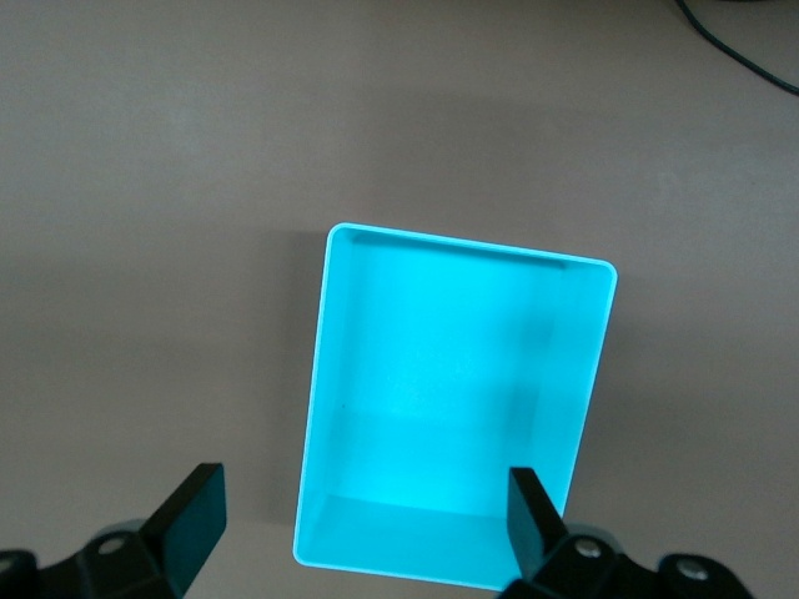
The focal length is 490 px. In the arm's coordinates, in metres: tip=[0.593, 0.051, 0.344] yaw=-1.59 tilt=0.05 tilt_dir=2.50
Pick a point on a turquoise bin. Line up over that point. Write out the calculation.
Turquoise bin: at (458, 346)
Going straight down, the gripper lands at: (397, 309)
Offset right in the picture ≈ 0.062 m
Offset up in the picture ≈ -0.038 m
Picture right, in the arm's axes = (cos(yaw), sin(yaw)) = (cos(-1.59), sin(-1.59)) = (-0.019, -1.000)
Picture up, in the arm's axes = (-sin(yaw), cos(yaw)) = (1.000, -0.019)
Move = offset right · picture right + offset up · picture up = 0.062 · (-0.019, -1.000) + (-0.038) · (1.000, -0.019) = (-0.039, -0.061) m
Goal = tip + move = (0.593, 0.051) + (-0.039, -0.061) = (0.554, -0.010) m
Distance to move = √((-0.039)² + (-0.061)²) = 0.072 m
Lined up before the move (within 0.02 m)? 0.072 ≥ 0.02, so no
